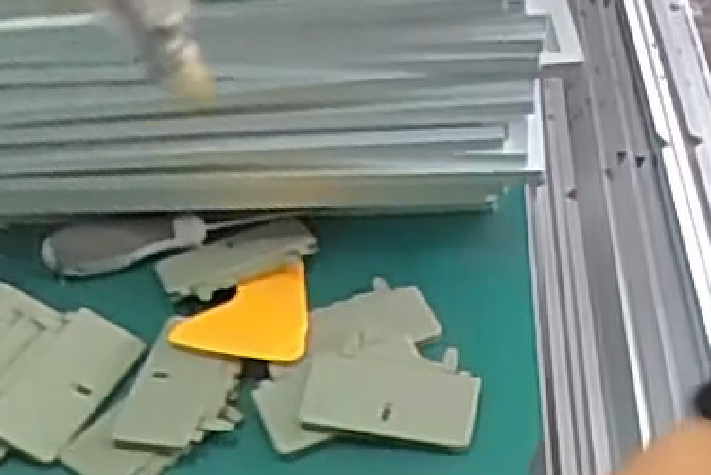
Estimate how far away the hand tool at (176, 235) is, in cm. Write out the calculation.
Opposite edges: (40, 251), (285, 219)
True span across the view ~ 14.0 cm
Apparent span = sqrt((285 - 40)**2 + (251 - 219)**2) = 247 px
Focal length ~ 1150 px
Depth = focal length * true span / apparent span = 1150 * 14.0 / 247 = 65.2 cm
